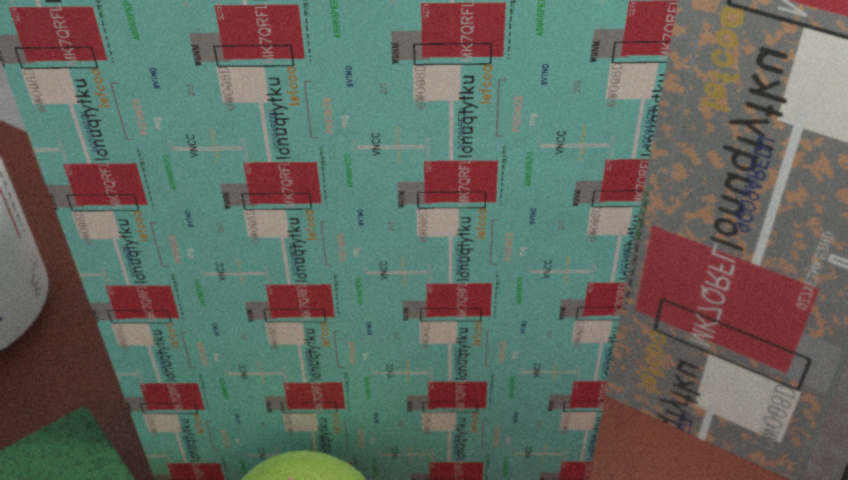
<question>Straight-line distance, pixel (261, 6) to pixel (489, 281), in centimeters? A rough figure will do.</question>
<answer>13 cm.</answer>
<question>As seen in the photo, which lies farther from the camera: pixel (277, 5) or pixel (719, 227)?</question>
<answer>Pixel (719, 227).</answer>
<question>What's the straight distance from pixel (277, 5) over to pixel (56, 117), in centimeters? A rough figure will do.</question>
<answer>8 cm.</answer>
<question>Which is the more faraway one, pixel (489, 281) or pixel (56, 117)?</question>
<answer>Pixel (489, 281).</answer>
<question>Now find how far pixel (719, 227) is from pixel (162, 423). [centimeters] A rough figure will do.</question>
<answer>33 cm.</answer>
